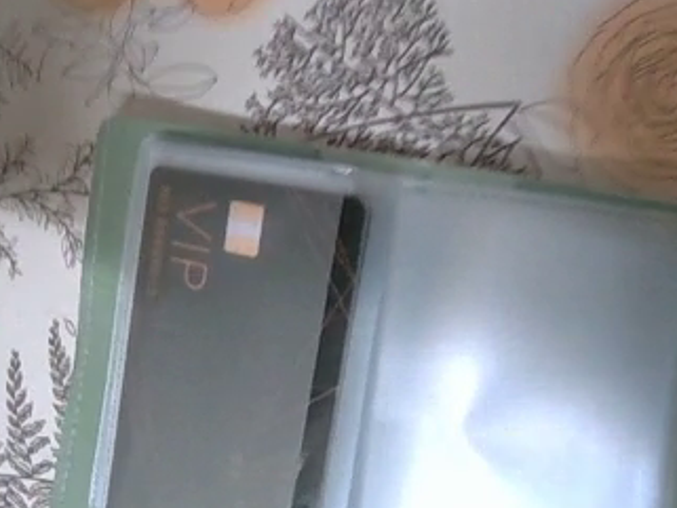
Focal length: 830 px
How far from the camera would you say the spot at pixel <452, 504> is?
I'd estimate 156 millimetres.
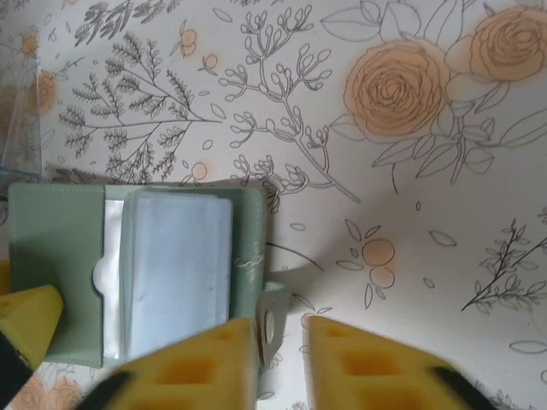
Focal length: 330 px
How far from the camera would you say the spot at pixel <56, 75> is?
I'd estimate 212 millimetres.
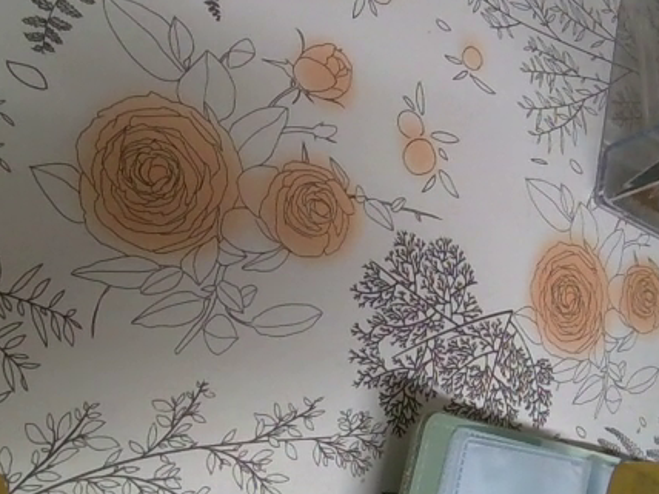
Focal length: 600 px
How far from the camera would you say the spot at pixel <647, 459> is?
I'd estimate 226 millimetres.
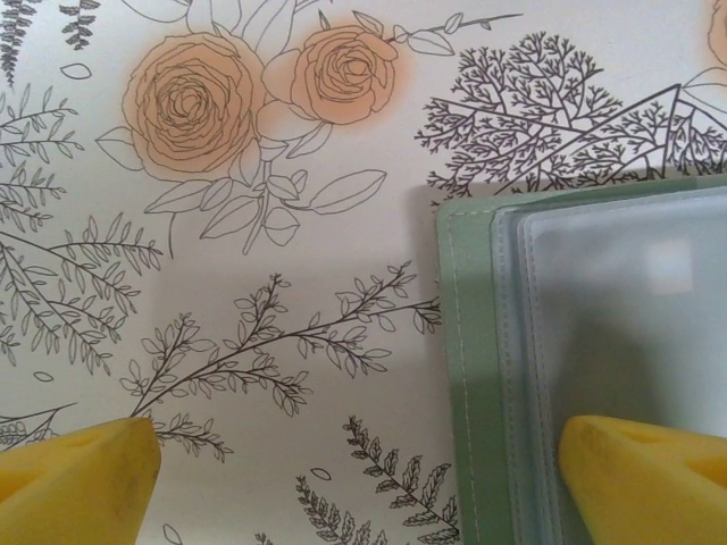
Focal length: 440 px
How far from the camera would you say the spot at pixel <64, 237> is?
I'd estimate 120 millimetres.
